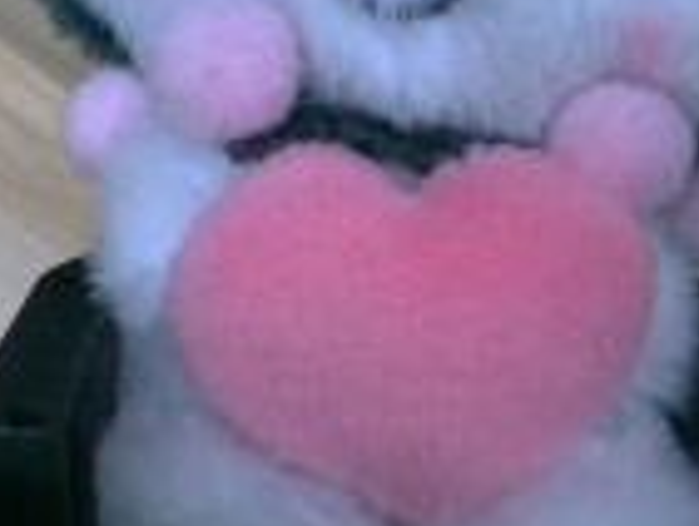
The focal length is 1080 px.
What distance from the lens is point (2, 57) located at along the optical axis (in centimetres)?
26.8

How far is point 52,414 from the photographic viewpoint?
75mm

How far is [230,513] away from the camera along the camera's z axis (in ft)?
0.252

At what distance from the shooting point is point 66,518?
0.243 feet

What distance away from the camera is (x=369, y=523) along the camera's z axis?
7.7 centimetres

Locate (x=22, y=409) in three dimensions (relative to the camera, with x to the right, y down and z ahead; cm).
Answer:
(-2.4, 1.1, 7.6)

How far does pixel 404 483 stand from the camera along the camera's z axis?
0.076 m

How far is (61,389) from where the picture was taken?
78 millimetres

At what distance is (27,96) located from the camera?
267mm

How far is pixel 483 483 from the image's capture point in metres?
0.076
